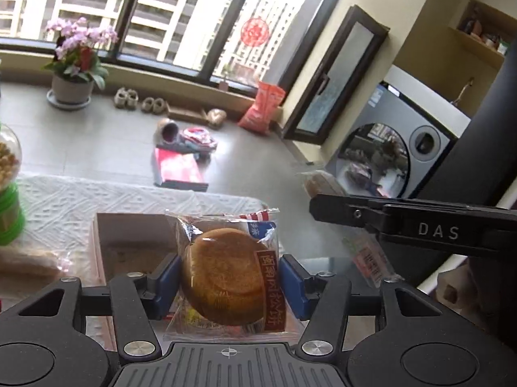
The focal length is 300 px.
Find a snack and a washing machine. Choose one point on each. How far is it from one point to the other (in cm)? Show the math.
Snack: at (221, 281), depth ≈ 11.7 cm
Washing machine: at (405, 130), depth ≈ 142.1 cm
Gap in the image plane ≈ 102.9 cm
Depth gap = 142.1 - 11.7 = 130.4 cm
Total distance = √(gap in the image plane² + depth gap²) = √(102.9² + 130.4²) = 166.1 cm
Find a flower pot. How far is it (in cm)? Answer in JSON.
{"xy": [66, 92], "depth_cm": 148.4}
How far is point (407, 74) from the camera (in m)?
1.42
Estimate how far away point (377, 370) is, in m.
0.05
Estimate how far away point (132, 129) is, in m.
1.67
